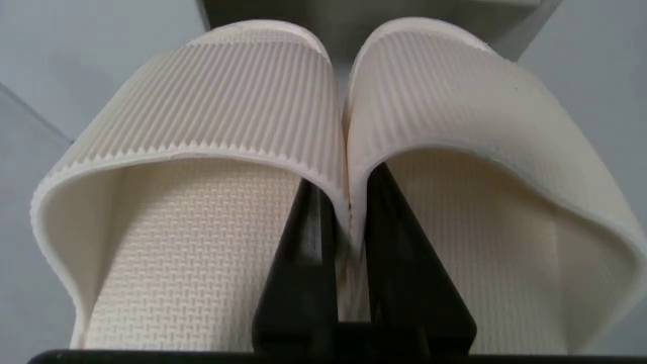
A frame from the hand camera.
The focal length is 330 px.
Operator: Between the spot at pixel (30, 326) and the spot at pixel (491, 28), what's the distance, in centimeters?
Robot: 67.8 centimeters.
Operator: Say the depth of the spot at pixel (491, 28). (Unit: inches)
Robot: 8.6 inches.
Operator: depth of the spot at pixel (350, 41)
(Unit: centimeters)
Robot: 24.5 centimeters.
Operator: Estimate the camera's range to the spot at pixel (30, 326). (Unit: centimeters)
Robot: 48.2 centimeters.
